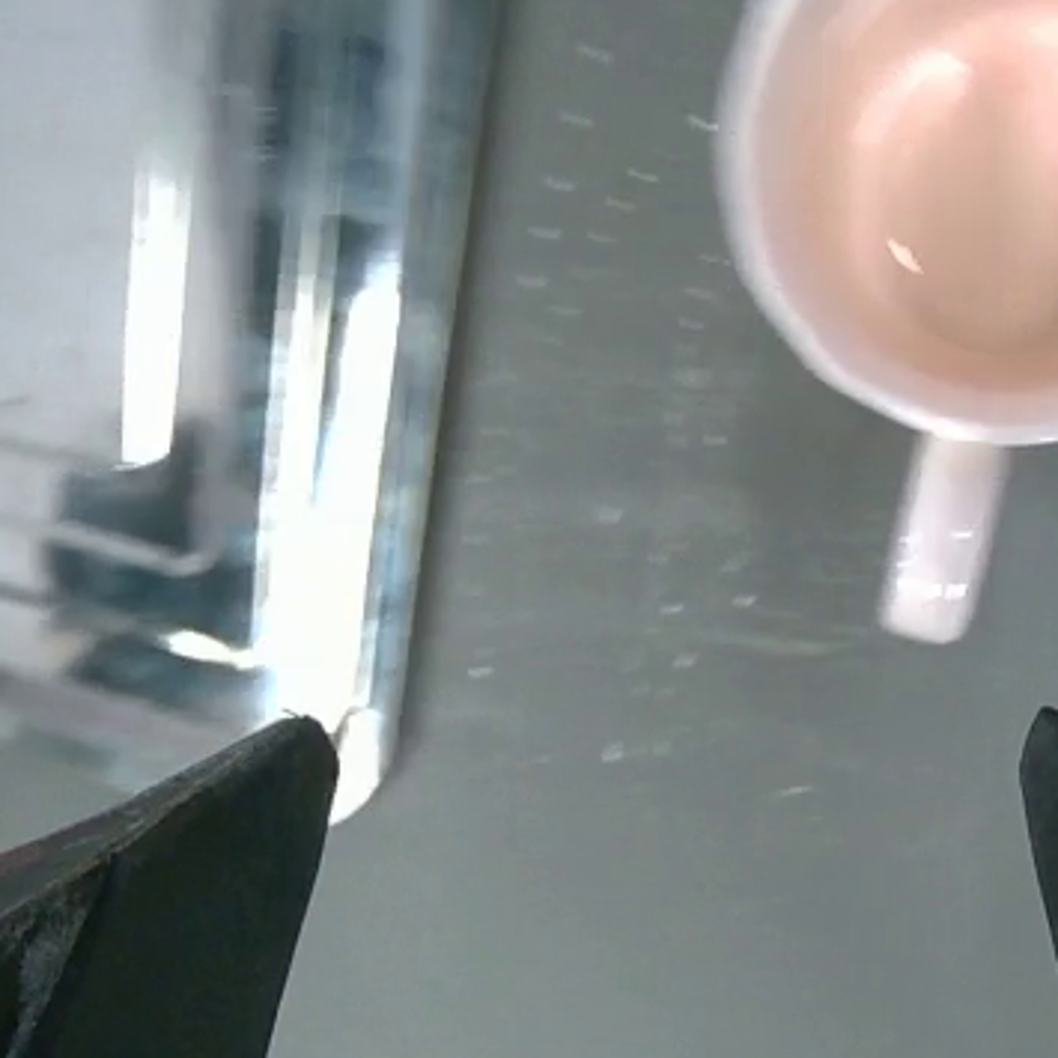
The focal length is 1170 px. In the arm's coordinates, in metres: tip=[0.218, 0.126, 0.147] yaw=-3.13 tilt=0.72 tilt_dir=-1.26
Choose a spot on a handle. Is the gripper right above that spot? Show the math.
Handle: pixel (955, 481)
Going straight down, the gripper lands at: (827, 559)
Gap right in the image: about 0.029 m
Gap up in the image: about 0.021 m
Image right, in the arm's axes = (cos(yaw), sin(yaw)) = (cos(-3.13), sin(-3.13)) = (-1.000, -0.012)
Image up, in the arm's axes = (-sin(yaw), cos(yaw)) = (0.012, -1.000)
Move = gap right * image right + gap up * image up = 0.029 * (-1.000, -0.012) + 0.021 * (0.012, -1.000) = (-0.029, -0.021) m
New position = tip + move = (0.218, 0.126) + (-0.029, -0.021) = (0.189, 0.105) m
Length of the move = sqrt((-0.029)^2 + (-0.021)^2) = 0.036 m
Lined up (within 0.02 m)? 0.036 >= 0.02, so no
